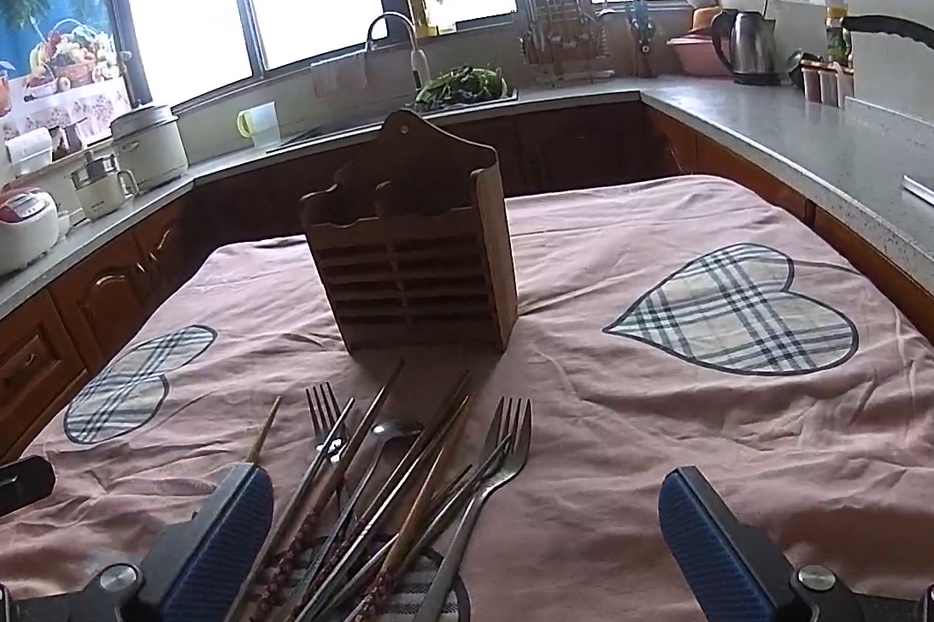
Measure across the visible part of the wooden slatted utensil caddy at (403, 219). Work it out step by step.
Physical size ≈ 19.0 cm
Edges: (389, 115), (420, 344)
Size in the image = √((420 - 389)² + (344 - 115)²) = 231 px
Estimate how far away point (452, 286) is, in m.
0.39
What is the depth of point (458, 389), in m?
0.37
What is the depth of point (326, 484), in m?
0.30
